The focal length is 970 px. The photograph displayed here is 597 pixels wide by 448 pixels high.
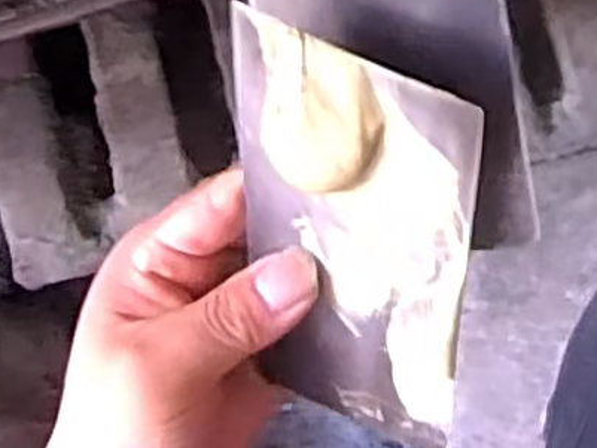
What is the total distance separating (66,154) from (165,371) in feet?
2.371

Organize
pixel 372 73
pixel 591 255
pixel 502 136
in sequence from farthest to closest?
1. pixel 591 255
2. pixel 502 136
3. pixel 372 73

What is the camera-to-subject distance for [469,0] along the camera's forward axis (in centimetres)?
25.9

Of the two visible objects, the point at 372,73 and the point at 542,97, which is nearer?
the point at 372,73

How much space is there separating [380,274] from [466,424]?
664 millimetres

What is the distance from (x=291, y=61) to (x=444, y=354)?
0.094 meters

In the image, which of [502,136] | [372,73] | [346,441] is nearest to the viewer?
[372,73]

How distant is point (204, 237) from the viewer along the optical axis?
0.991ft

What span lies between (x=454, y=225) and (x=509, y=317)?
0.659 m

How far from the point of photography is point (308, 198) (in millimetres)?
277

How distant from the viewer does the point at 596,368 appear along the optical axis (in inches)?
23.68

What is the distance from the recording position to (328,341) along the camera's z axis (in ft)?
1.011

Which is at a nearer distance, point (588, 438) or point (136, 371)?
point (136, 371)

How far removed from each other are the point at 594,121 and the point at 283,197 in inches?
29.45

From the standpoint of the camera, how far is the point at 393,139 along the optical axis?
0.251m

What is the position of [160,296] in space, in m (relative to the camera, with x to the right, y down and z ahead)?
(-0.043, 0.023, 0.307)

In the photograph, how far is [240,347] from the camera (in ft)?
0.957

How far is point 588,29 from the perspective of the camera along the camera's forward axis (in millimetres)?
964

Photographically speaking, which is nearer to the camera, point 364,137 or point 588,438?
point 364,137

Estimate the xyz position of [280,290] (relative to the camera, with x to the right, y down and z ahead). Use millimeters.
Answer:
(-5, 20, 292)

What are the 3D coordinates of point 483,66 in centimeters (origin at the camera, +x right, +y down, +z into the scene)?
(5.1, -4.3, 26.5)

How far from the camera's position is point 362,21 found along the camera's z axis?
0.892 ft

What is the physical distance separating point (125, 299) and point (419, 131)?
115mm
